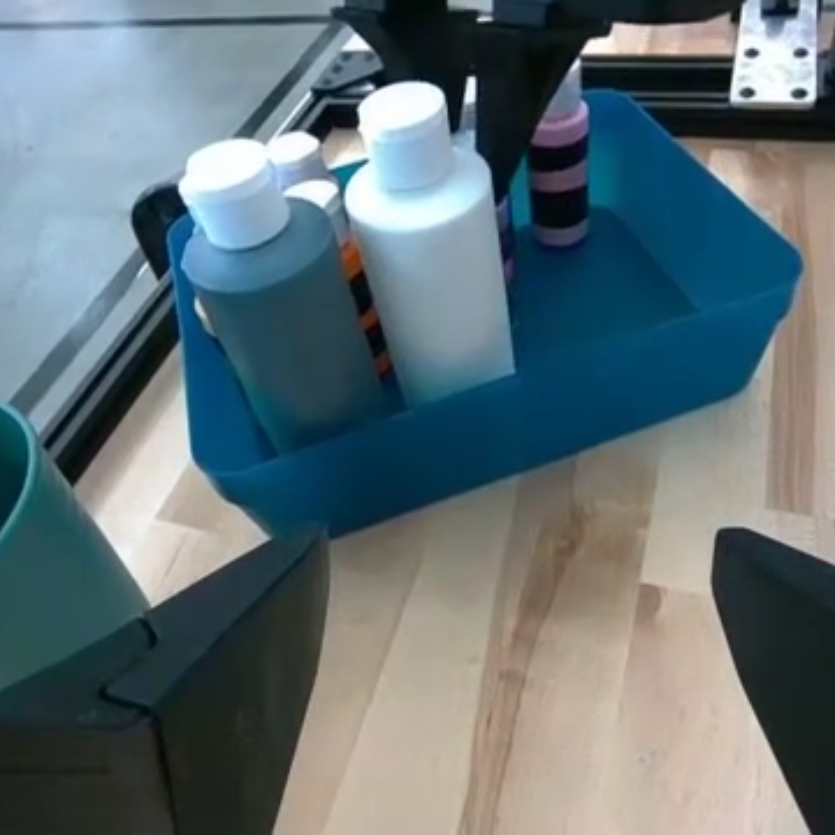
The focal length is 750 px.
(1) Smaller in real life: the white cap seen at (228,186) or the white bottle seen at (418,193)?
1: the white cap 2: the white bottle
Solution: 1: the white cap
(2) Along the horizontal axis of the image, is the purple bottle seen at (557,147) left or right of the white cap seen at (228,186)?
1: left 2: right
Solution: 2: right
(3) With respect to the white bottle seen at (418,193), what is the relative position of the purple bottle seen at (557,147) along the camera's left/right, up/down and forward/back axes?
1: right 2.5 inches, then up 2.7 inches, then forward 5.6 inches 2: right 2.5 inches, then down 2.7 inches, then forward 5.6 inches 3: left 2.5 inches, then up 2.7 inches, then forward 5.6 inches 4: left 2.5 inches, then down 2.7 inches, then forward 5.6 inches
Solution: 1: right 2.5 inches, then up 2.7 inches, then forward 5.6 inches
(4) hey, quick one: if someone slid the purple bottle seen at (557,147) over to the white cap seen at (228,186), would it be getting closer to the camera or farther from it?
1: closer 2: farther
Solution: 1: closer
